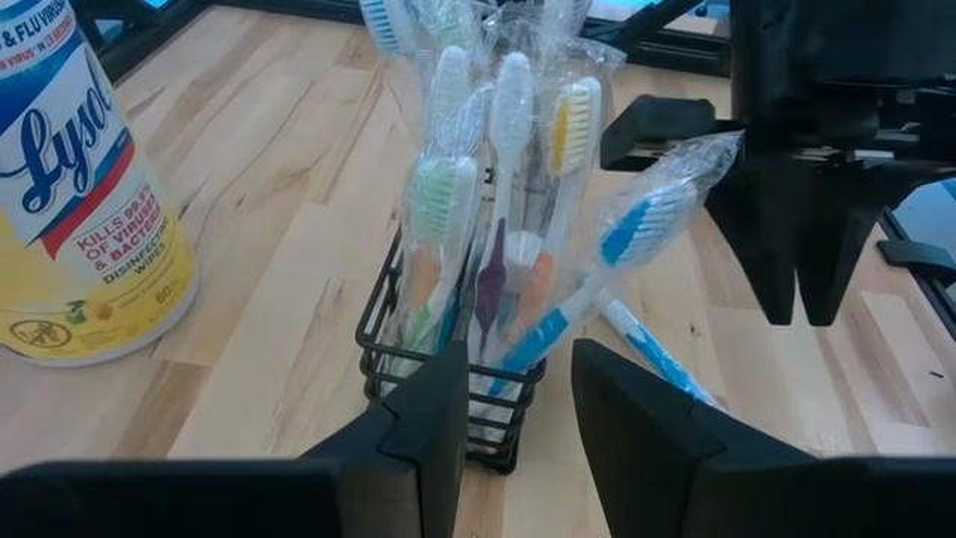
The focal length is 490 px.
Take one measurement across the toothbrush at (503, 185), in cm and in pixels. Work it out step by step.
Real size ≈ 10.1 cm
Opposite edges: (489, 335), (517, 52)
Size in the image = √((517 - 489)² + (335 - 52)²) = 284 px
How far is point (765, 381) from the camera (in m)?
0.311
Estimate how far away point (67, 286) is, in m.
0.230
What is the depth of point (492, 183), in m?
0.167
